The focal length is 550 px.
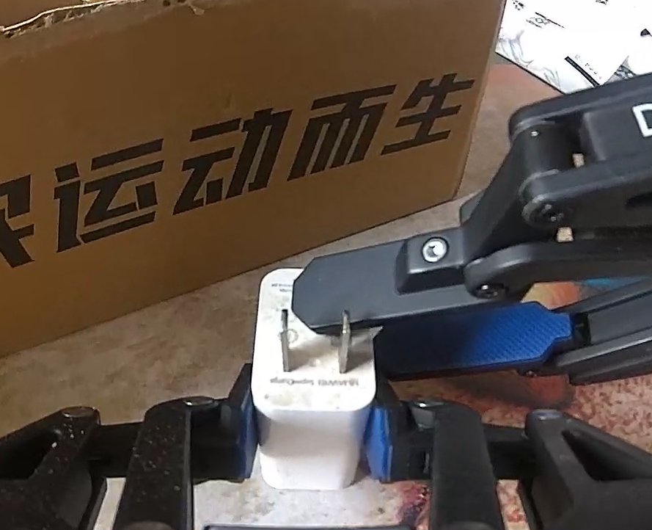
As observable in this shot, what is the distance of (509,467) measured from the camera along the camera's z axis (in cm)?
9.4

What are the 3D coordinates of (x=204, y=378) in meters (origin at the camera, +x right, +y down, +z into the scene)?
(-0.041, 0.039, 0.180)

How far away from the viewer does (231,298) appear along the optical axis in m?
0.206

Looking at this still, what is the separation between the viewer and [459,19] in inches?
7.12

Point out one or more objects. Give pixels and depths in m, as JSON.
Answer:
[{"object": "cardboard box", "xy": [130, 159], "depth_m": 0.150}]

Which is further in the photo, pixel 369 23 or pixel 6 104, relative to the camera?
pixel 369 23

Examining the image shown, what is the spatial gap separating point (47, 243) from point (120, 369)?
0.052 meters

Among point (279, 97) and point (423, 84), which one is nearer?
point (279, 97)

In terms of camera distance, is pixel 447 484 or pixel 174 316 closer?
pixel 447 484

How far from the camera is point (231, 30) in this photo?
137 mm

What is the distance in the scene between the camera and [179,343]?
0.189 m

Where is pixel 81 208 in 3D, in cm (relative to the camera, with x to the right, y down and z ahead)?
(-7.3, -1.7, 15.2)

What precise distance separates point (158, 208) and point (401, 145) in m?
0.099

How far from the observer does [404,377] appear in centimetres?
16.5

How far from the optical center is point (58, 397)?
167 millimetres

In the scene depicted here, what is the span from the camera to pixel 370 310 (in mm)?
121

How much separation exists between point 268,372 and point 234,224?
8.3 cm

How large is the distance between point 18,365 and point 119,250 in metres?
0.059
